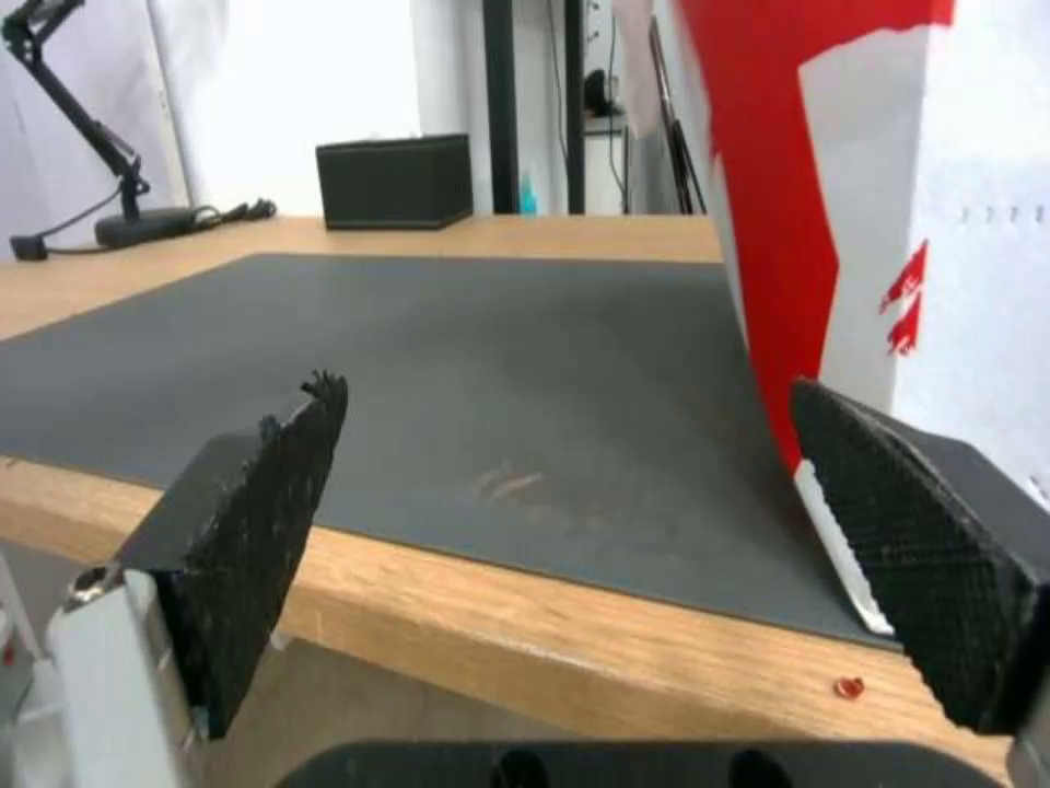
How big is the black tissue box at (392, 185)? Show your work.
Actual size: about 22.7 cm
Opposite edges: (321, 191), (471, 179)
Size in pixels = sqrt((471 - 321)^2 + (191 - 179)^2) = 150 px
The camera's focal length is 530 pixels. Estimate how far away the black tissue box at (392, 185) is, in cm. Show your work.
Depth = focal length * actual size / size in pixels = 530 * 22.7 / 150 = 80.2 cm
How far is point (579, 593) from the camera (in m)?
0.201
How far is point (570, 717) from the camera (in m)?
0.187
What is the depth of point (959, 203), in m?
0.142
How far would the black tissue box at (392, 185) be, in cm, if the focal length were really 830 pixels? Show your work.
Depth = focal length * actual size / size in pixels = 830 * 22.7 / 150 = 125.6 cm
